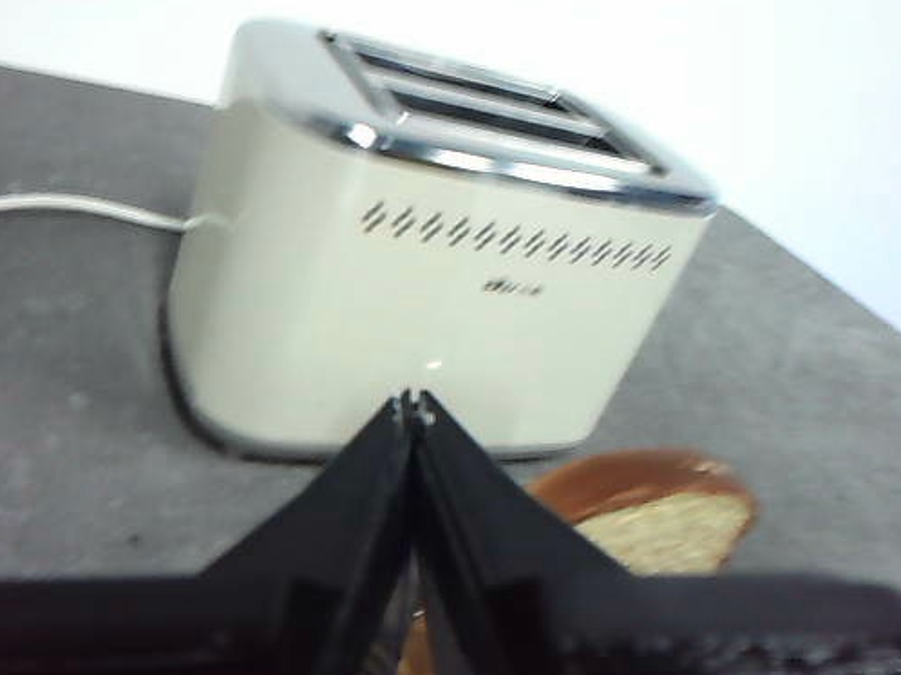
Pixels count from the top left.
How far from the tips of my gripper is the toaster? 8.4 inches
